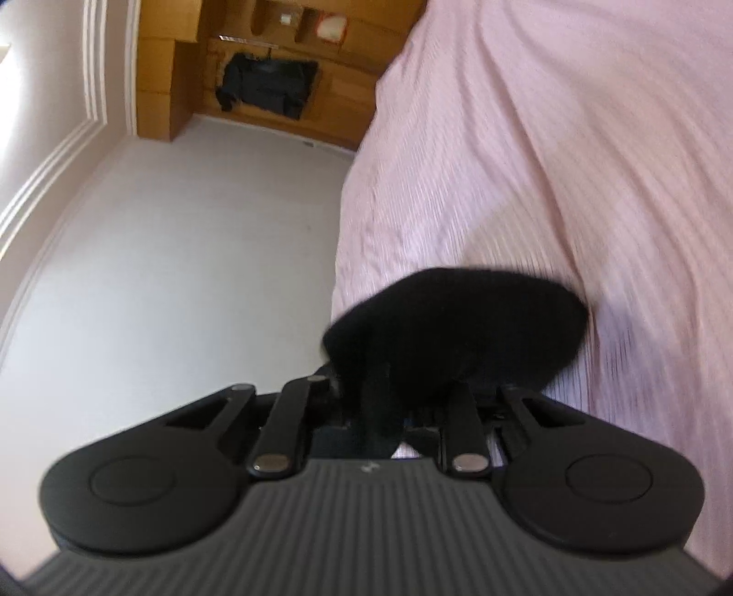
Let me know whether the spot at pixel column 319, row 245 is farther from the camera than 23 feet. (Y/N)
=> N
Is the spot at pixel column 271, row 133 more in the foreground than the spot at pixel column 211, row 35? (Y/N)
=> N
Between the spot at pixel column 531, row 204 and the spot at pixel column 252, row 188, which is further from where the shot was taken?
=> The spot at pixel column 252, row 188.
What distance separates the spot at pixel column 407, row 241 from the camera? Roughly is fine.
=> Approximately 2 feet.
